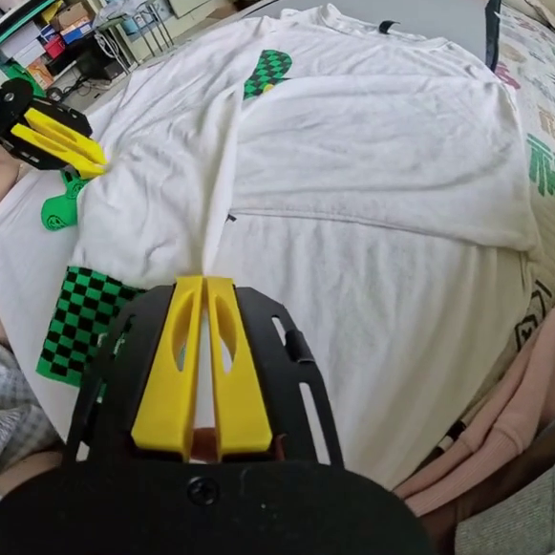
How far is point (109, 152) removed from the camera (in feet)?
0.796

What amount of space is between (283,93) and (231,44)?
0.205 meters

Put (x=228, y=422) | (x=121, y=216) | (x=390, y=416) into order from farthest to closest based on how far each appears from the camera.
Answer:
(x=121, y=216) → (x=390, y=416) → (x=228, y=422)

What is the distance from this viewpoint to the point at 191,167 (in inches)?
8.32

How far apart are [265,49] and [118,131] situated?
0.237 meters

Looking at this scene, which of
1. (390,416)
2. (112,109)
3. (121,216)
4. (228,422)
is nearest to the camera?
(228,422)

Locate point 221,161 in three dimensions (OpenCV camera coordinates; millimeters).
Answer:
(-43, -95, 206)

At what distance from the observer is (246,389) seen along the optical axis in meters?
0.071

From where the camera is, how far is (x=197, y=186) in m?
0.202

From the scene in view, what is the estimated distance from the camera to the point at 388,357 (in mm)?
158

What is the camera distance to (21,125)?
0.149 meters

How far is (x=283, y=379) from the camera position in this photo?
7.5 centimetres

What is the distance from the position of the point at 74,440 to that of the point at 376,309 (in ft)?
0.544

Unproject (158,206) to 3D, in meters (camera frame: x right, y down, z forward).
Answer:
(-0.095, -0.059, 0.200)

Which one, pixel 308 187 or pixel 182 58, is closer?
pixel 308 187

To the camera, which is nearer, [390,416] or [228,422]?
[228,422]

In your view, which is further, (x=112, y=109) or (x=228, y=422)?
(x=112, y=109)

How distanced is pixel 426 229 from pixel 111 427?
8.17 inches

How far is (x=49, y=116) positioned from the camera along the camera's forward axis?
0.544 ft

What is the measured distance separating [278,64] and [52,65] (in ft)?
7.170

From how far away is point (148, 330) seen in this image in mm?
80

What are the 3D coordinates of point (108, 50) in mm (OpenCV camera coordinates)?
(-818, -1270, 954)

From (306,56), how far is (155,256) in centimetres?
32.0
